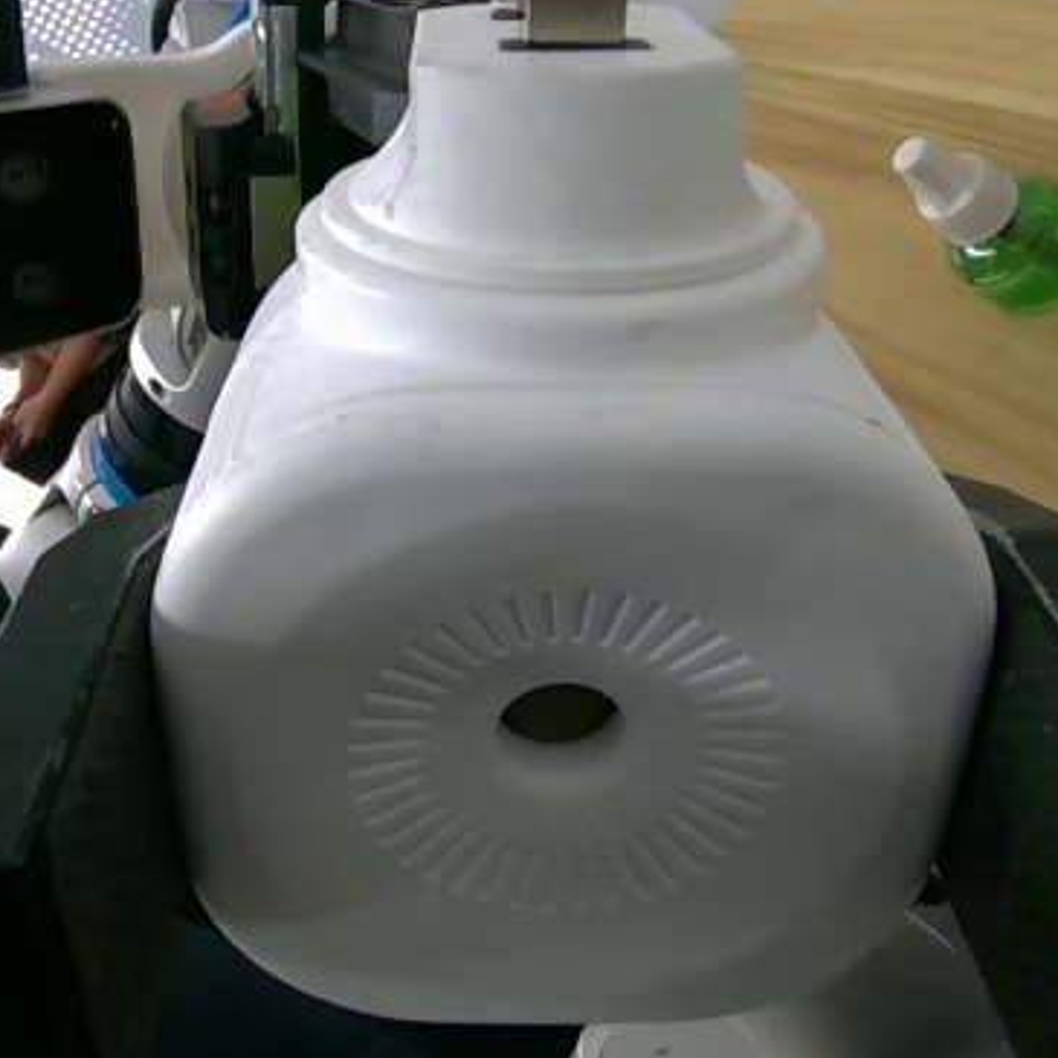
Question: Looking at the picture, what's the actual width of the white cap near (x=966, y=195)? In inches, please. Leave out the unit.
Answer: 1.0

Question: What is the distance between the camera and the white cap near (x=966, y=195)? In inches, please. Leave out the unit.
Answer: 15.3

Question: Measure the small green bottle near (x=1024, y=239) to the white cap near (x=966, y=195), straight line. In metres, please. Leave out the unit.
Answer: 0.031

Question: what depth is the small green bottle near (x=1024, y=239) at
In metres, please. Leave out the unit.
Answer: 0.399

